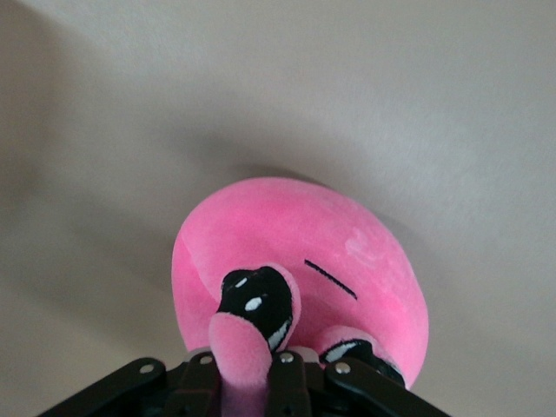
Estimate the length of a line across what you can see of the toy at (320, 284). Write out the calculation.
Physical size ≈ 14.8 cm
Opposite edges: (177, 311), (410, 268)
Size in the image = sqrt((410 - 177)^2 + (311 - 268)^2) = 237 px
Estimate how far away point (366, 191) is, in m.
0.275
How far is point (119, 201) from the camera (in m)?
0.318
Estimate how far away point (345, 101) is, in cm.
26.7
